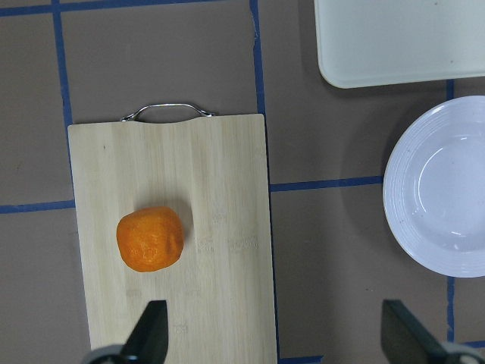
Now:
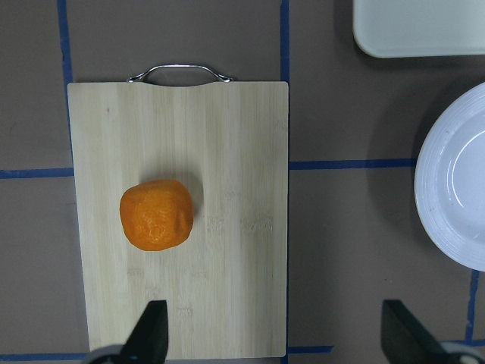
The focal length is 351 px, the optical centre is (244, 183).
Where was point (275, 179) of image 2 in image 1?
[257, 201]
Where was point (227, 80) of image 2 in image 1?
[209, 115]
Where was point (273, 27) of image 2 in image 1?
[248, 67]
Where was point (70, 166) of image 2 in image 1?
[72, 198]
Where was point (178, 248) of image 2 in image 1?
[171, 269]
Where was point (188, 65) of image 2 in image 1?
[174, 104]
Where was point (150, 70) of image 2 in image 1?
[141, 110]
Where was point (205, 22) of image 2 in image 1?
[188, 65]
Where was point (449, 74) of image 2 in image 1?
[408, 99]
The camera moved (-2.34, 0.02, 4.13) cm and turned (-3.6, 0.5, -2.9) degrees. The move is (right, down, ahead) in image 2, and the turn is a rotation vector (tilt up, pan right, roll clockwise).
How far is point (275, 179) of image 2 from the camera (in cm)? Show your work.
Match in image 1: (257, 201)
Lens distortion: small
Without the rotation = (257, 201) rotated by (3.6, -0.5, 2.9) degrees = (254, 179)
Shift in x = 254 - 275 = -21 px
Pixels from centre = 254 - 244 = 10 px
Depth = (focal length · move right - pixels from centre · move ahead) / shift = (351 · (-2.34) - 10 · 4.13) / (-21) = (-821.34 - 41.3) / (-21) = -862.64 / (-21) = 41.1 cm
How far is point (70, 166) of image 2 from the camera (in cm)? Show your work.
Match in image 1: (72, 198)
Lens distortion: small
Without the rotation = (72, 198) rotated by (3.6, -0.5, 2.9) degrees = (68, 167)
Shift in x = 68 - 70 = -2 px, too small to triangulate
Depth ≈ 41.1 cm
